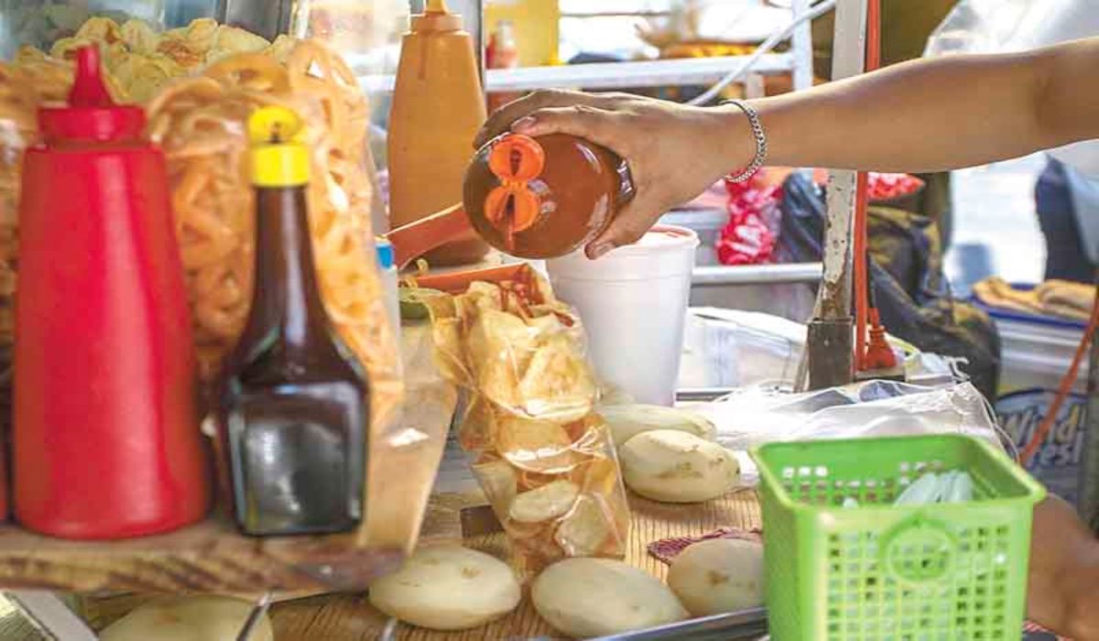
I need the width of the plastic bag of chips @ <533, 419>. Answer: Somewhere near 3.8 inches.
Quick check: width of the white styrofoam cup? Answer: 4.0 inches wide.
From the image, estimate how long the plastic bag of chips @ <533, 419> really is. Answer: Maybe 7.7 inches.
The red squeeze bottle @ <101, 331> length? Answer: Best guess, 8.8 inches.
